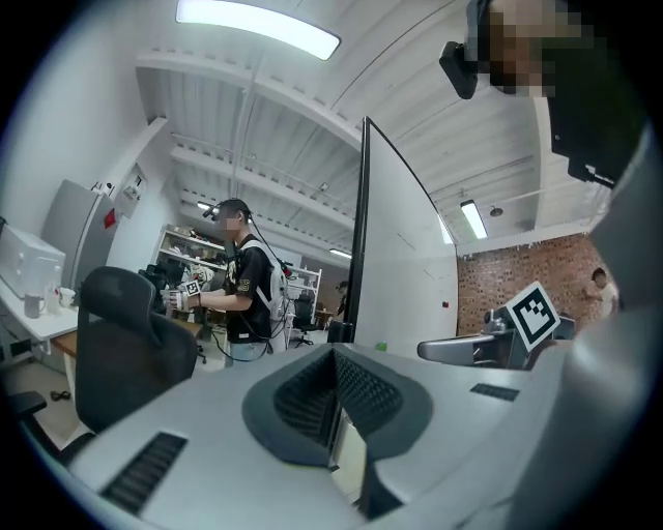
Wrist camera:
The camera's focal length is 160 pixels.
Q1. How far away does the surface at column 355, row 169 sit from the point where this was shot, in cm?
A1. Approximately 214.2 cm.

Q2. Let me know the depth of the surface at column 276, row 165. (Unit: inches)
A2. Approximately 87.1 in.

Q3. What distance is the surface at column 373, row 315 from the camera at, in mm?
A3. 285 mm, roughly.

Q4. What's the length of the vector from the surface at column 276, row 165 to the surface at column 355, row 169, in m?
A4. It's about 1.284 m.

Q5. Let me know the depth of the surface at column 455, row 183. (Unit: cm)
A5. It's 192.6 cm away.

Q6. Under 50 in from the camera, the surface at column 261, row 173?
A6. no

